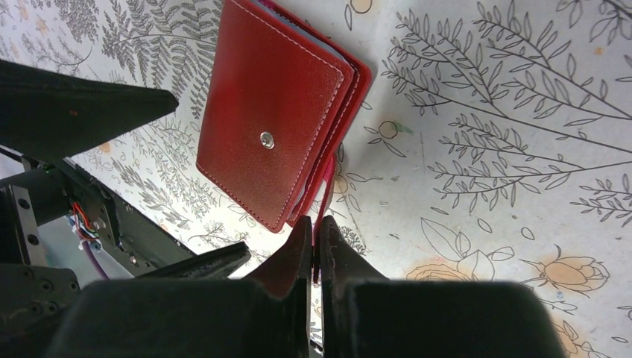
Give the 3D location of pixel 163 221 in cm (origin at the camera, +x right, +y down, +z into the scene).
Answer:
(-14.4, 3.6, 29.7)

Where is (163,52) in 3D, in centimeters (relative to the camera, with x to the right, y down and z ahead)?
(-9.8, -8.2, 20.2)

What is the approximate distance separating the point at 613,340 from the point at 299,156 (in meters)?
0.15

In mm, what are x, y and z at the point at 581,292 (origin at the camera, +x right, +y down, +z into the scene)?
(103, 43, 125)

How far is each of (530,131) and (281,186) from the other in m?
0.11

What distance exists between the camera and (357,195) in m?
0.17

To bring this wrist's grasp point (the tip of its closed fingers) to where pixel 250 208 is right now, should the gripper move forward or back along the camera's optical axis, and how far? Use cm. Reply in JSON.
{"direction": "forward", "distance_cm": 3.6}

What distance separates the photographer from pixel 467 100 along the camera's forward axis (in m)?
0.12

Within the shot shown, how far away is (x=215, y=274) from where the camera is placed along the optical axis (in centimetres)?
13.5

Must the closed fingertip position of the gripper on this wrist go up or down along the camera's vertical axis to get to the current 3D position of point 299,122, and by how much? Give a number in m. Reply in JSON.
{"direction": "up", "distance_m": 0.045}

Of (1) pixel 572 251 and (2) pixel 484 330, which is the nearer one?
(2) pixel 484 330

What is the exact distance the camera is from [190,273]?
12.5 centimetres

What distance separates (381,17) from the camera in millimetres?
124

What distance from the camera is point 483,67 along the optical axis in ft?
0.37

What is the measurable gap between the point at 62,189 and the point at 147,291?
0.44m

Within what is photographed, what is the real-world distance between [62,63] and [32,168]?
0.20 metres

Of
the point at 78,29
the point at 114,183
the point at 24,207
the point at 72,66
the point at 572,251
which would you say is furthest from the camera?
the point at 114,183

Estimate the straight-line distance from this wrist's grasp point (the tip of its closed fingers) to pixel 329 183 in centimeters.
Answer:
2.4

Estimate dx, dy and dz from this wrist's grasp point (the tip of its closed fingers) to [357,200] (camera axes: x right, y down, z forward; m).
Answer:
(0.020, -0.009, 0.017)

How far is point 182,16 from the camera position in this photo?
180 millimetres

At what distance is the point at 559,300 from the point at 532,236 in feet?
0.10

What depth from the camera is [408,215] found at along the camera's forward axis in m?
0.15

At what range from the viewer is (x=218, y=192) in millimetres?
231

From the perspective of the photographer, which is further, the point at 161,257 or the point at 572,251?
the point at 161,257

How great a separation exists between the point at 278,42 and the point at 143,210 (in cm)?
25.2

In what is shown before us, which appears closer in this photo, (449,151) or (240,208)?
(449,151)

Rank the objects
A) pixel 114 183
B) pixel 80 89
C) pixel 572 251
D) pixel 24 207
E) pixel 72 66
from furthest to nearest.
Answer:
pixel 114 183 → pixel 72 66 → pixel 24 207 → pixel 80 89 → pixel 572 251
